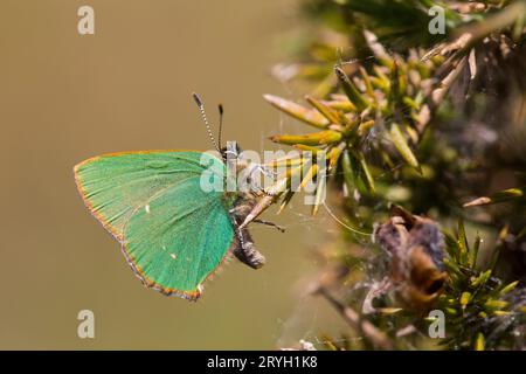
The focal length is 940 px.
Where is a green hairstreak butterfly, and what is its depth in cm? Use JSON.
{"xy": [170, 215], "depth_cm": 8.6}
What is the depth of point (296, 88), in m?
0.08
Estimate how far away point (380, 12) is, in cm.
6.7
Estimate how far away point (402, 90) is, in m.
0.07
